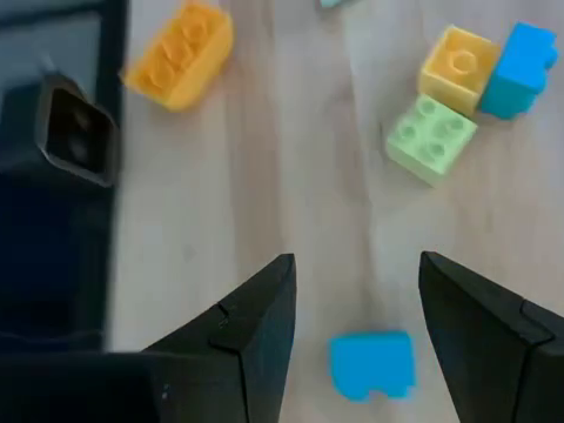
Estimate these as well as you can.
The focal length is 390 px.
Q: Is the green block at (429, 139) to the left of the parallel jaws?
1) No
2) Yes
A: 1
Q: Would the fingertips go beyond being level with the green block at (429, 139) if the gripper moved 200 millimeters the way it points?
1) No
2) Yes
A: 2
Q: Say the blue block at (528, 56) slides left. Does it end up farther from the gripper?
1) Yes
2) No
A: 2
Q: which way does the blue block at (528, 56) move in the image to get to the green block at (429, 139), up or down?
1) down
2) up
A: 1
